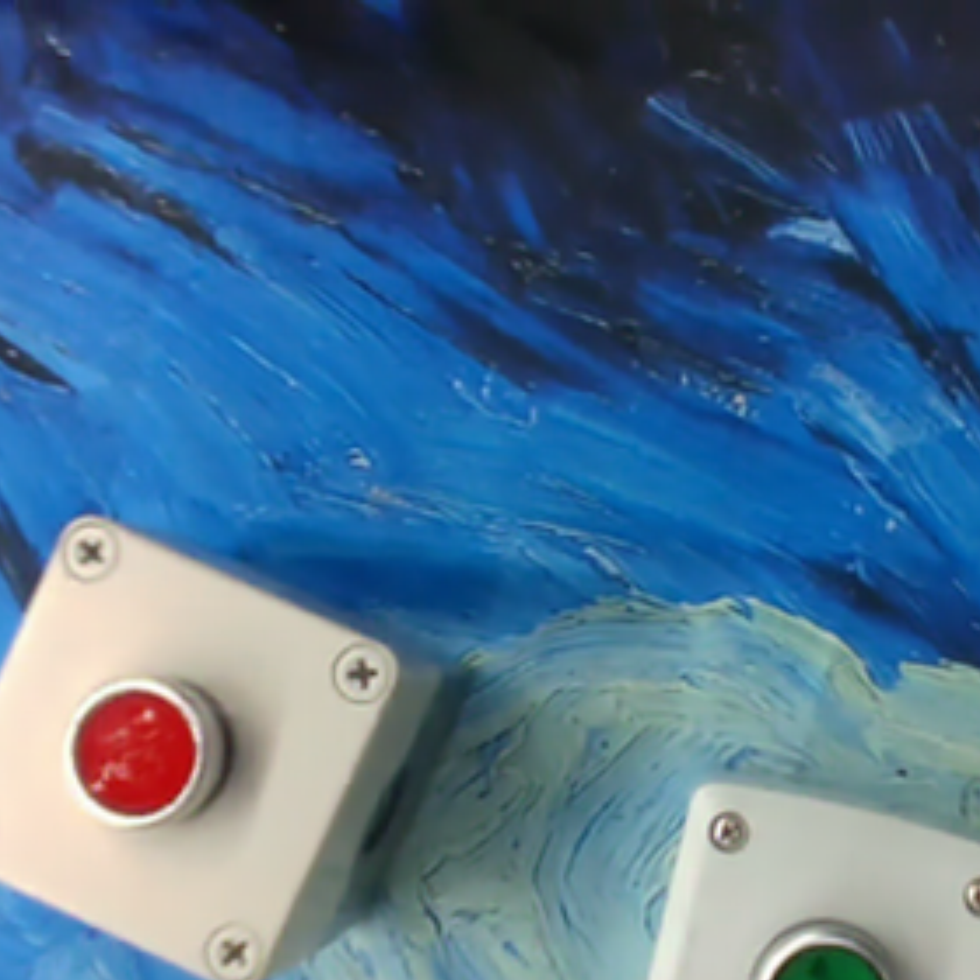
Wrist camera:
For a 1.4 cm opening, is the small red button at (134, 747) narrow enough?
no
